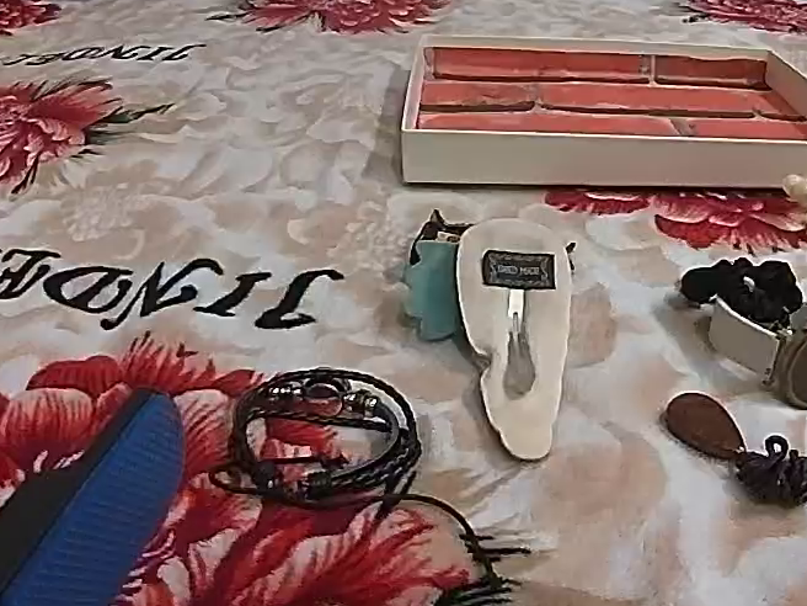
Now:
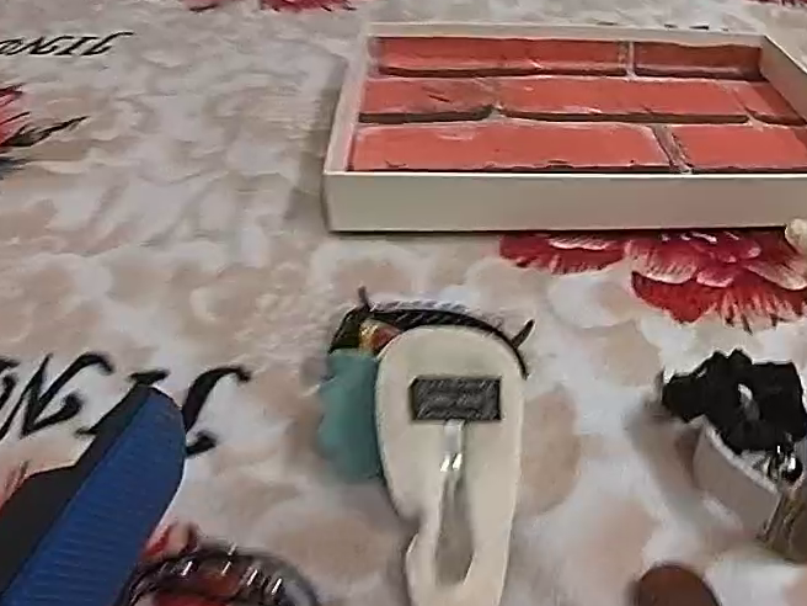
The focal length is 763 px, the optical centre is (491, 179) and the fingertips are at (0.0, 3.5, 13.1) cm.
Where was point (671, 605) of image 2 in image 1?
[695, 423]
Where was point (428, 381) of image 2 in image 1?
[497, 254]
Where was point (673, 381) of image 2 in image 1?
[691, 273]
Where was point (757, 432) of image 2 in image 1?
[760, 306]
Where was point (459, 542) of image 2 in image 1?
[523, 371]
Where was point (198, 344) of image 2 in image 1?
[295, 256]
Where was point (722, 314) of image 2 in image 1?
[731, 242]
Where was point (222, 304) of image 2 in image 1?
[314, 230]
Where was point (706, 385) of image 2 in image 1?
[718, 276]
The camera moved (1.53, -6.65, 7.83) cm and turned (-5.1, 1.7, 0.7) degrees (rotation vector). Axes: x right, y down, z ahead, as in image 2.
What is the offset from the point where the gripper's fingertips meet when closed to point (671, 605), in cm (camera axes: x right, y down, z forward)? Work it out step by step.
Match in image 1: (695, 423)
Lens distortion: too large to triangulate
Depth by eye: about 20.6 cm
Right of the camera: about 5.6 cm
Down from the camera: about 13.3 cm
From the fingertips = (right, down, depth) - fingertips = (5.6, 13.3, 20.6) - (0.0, 3.5, 13.1) = (5.6, 9.8, 7.5) cm
Is that point where the fingertips would close? no
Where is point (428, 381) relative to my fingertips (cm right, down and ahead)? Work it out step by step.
Match in image 1: (497, 254)
Lens distortion: small
Corrected for the turn = (497, 254) rotated by (5.1, -1.7, -0.7) degrees = (475, 186)
Shift in y = 186 - 381 = -195 px
Pixels from centre = 186 - 179 = 7 px
Depth = (focal length * move down - pixels from centre * move ahead) / shift = (763 * (-6.65) - 7 * 7.83) / (-195) = (-5073.95 - 54.81) / (-195) = -5128.76 / (-195) = 26.3 cm
Right of the camera = (x - centre x) * depth / focal length = (428 - 491) * 26.3 / 763 = -2.2 cm
Down from the camera = (y - centre y) * depth / focal length = (381 - 179) * 26.3 / 763 = 7.0 cm
From the fingertips = (right, down, depth) - fingertips = (-2.2, 7.0, 26.3) - (0.0, 3.5, 13.1) = (-2.2, 3.5, 13.2) cm
Is that point where the fingertips would close? no
